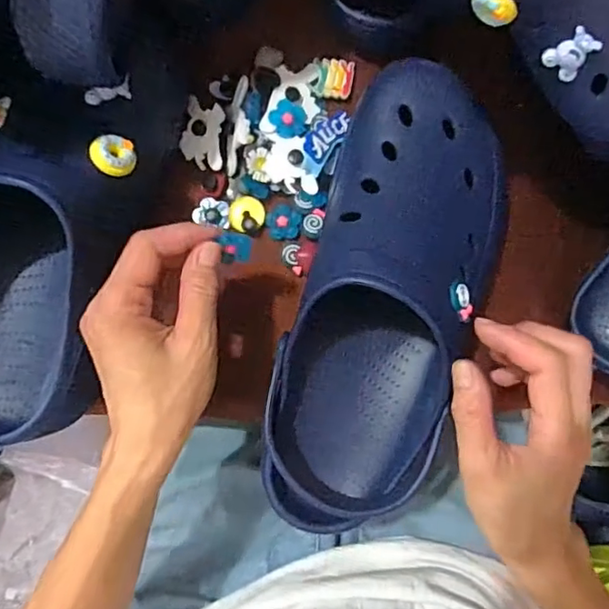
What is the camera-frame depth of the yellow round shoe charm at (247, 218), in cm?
39.3
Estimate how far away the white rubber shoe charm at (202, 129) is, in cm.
38.7
